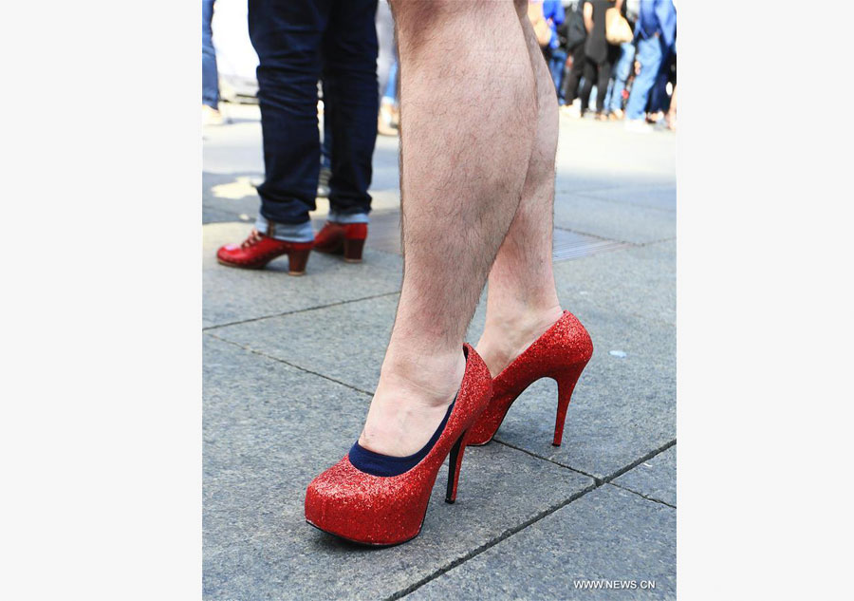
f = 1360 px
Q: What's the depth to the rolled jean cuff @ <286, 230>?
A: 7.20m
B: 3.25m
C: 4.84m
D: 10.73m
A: B
